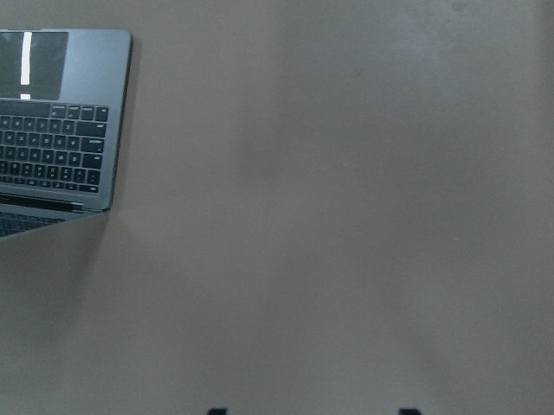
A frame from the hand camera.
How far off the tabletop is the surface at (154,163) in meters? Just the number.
0.000

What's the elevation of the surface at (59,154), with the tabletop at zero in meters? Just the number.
0.027

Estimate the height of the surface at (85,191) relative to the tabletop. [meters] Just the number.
0.028

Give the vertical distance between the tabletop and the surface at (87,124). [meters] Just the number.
0.025

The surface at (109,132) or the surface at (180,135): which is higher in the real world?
surface at (109,132)

